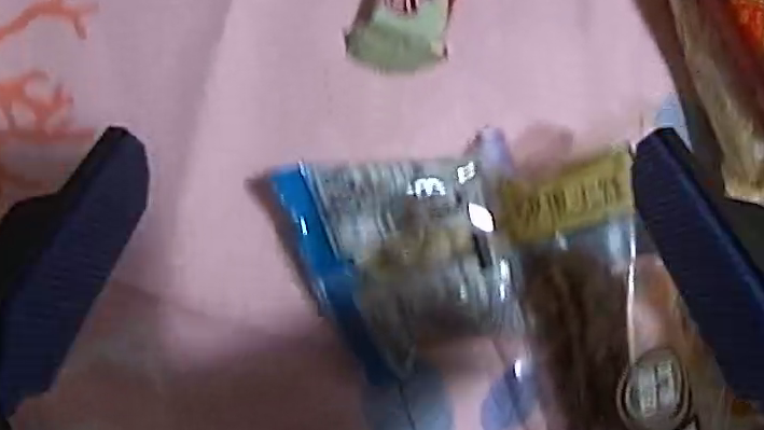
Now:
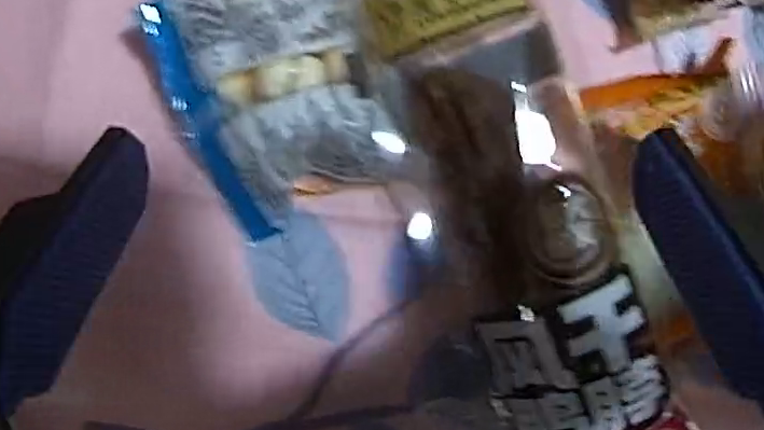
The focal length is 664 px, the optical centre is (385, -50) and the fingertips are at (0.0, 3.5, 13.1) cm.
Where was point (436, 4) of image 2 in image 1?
[570, 203]
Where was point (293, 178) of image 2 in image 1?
[416, 335]
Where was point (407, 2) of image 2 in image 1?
[544, 199]
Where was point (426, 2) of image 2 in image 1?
[560, 200]
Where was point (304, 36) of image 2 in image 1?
[436, 212]
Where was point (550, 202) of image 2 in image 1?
[645, 369]
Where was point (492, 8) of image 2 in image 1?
[617, 207]
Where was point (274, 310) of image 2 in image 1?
out of view
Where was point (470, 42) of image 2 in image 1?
[590, 231]
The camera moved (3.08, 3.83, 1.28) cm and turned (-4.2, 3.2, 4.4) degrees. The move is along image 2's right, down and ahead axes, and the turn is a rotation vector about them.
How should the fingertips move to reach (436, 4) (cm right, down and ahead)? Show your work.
Match in image 1: (570, 203)
Lens distortion: too large to triangulate
Depth ≈ 15.6 cm
Right of the camera = (x - centre x) × depth / focal length = (436 - 385) × 15.6 / 664 = 1.2 cm
Down from the camera = (y - centre y) × depth / focal length = (4 - (-50)) × 15.6 / 664 = 1.3 cm
From the fingertips = (right, down, depth) - fingertips = (1.2, 1.3, 15.6) - (0.0, 3.5, 13.1) = (1.2, -2.2, 2.5) cm
Between the fingers? no
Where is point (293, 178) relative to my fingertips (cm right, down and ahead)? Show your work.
Match in image 1: (416, 335)
Lens distortion: too large to triangulate
Depth ≈ 16.4 cm
Right of the camera ≈ -2.4 cm
Down from the camera ≈ 5.9 cm
From the fingertips = (right, down, depth) - fingertips = (-2.4, 5.9, 16.4) - (0.0, 3.5, 13.1) = (-2.4, 2.4, 3.3) cm
Between the fingers? no
